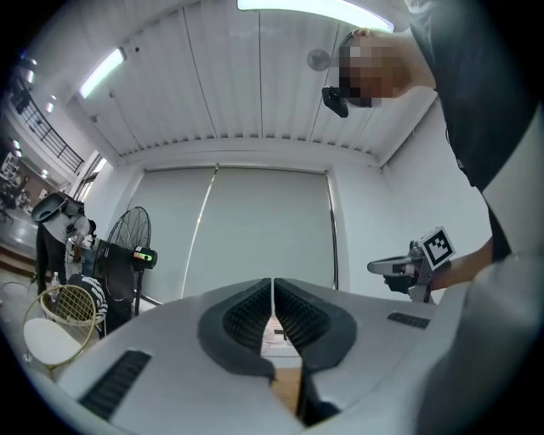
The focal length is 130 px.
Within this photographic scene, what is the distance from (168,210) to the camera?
1477 millimetres

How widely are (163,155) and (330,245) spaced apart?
2.790 metres

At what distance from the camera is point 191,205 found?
152.4cm

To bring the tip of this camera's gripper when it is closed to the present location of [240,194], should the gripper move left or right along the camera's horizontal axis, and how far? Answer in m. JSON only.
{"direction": "left", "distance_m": 0.429}

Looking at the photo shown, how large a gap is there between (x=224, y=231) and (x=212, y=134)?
1.415 metres

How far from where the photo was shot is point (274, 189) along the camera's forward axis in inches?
65.87

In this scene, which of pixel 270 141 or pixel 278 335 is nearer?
pixel 278 335

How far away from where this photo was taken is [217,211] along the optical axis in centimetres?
151.2

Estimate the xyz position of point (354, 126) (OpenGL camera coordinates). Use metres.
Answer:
(1.087, 1.262, -1.344)

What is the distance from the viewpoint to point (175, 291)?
1127 mm

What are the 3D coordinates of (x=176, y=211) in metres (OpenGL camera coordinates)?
(-1.294, 0.098, -1.476)

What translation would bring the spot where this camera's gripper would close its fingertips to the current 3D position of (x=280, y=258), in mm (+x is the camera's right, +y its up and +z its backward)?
(72, -375, -1246)

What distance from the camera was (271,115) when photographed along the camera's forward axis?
1.338 m

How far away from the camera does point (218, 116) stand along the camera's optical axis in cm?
132.1

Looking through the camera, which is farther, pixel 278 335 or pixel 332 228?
pixel 332 228

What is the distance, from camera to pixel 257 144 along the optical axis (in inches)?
64.58

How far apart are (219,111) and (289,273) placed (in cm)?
209.9

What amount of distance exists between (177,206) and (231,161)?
3.244 ft

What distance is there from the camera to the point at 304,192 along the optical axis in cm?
168.8

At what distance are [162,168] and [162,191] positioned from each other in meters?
0.506

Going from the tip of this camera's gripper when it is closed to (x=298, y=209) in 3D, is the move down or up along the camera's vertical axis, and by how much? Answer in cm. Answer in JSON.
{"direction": "up", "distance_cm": 17.7}

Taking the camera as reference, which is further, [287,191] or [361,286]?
[287,191]

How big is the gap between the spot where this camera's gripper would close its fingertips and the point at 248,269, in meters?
1.304

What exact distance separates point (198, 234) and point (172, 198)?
73.5 cm

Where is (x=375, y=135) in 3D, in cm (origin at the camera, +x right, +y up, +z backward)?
(148.6, 122.8, -138.7)
